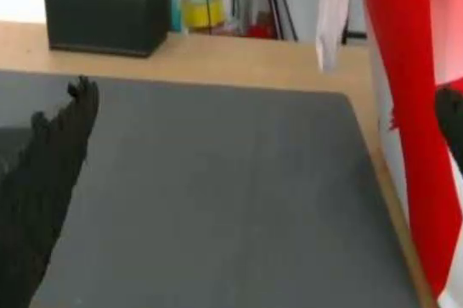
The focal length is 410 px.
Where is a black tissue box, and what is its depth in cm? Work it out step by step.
Location: (105, 19)
Opposite edges: (46, 12), (170, 19)
Size in pixels = √((170 − 46)² + (19 − 12)²) = 124 px
True size ≈ 23.6 cm
Depth = focal length × true size / size in pixels = 410 × 23.6 / 124 = 78.0 cm
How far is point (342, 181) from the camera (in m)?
0.472
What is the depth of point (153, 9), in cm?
78.7
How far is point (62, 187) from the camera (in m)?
0.100
